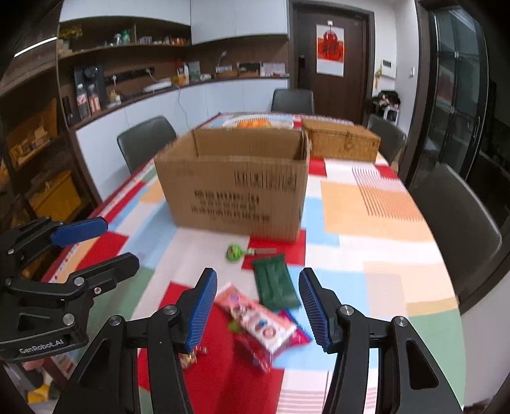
Tell me if the dark green packet near <277, 294> is wider than 3 centimeters.
=> Yes
Farther one, the colourful patchwork cloth near <365, 239> or the cardboard box near <241, 182>?
=> The colourful patchwork cloth is further.
Please compare the wicker basket near <354, 143> and the dark green packet near <277, 294> and say which is nearer to the camera.
=> Should be the dark green packet.
Give an estimate of the distance between the colourful patchwork cloth near <365, 239> and the wicker basket near <354, 143>.
=> I get 36.1 centimeters.
